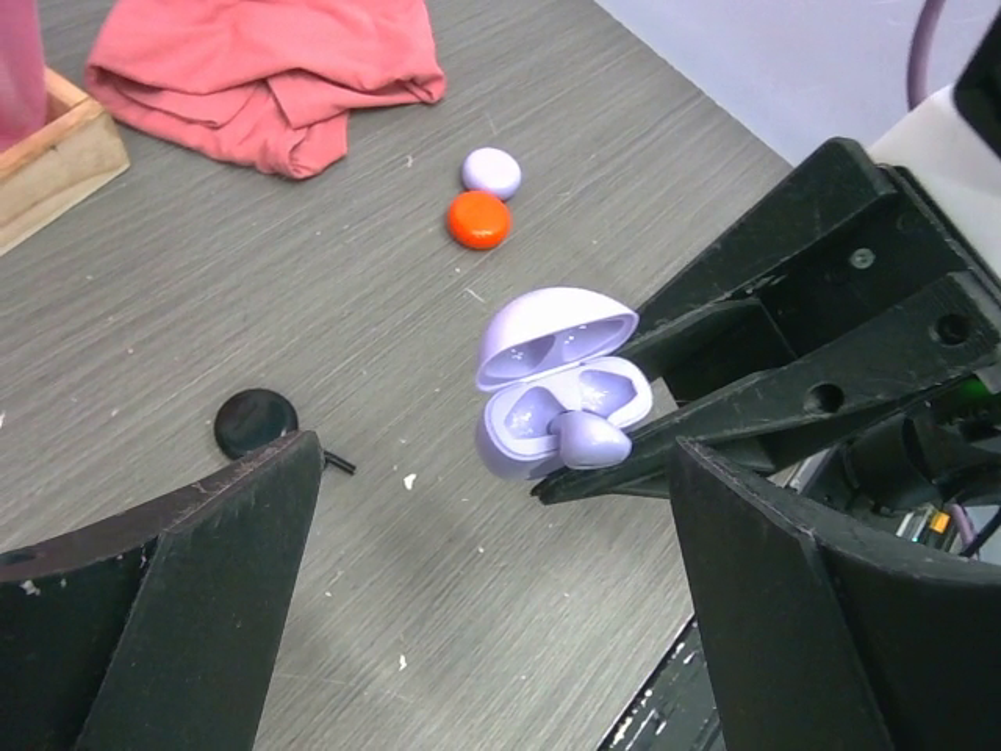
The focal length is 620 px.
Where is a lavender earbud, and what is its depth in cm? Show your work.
Location: (591, 445)
Edge pixels: (560, 440), (629, 440)
Size in pixels = 629 − 560 = 69 px
Physical size ≈ 1.6 cm
Distance from the camera = focal length × physical size / size in pixels = 620 × 1.6 / 69 = 14.4 cm
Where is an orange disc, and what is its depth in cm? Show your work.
Location: (477, 215)
Edge pixels: (448, 220), (510, 220)
Size in pixels = 510 − 448 = 62 px
Physical size ≈ 4.9 cm
Distance from the camera = focal length × physical size / size in pixels = 620 × 4.9 / 62 = 49.0 cm
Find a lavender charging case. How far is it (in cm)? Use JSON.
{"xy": [548, 343], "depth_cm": 14.9}
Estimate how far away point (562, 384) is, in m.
0.158
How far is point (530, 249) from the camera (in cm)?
49.8
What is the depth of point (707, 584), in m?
0.121
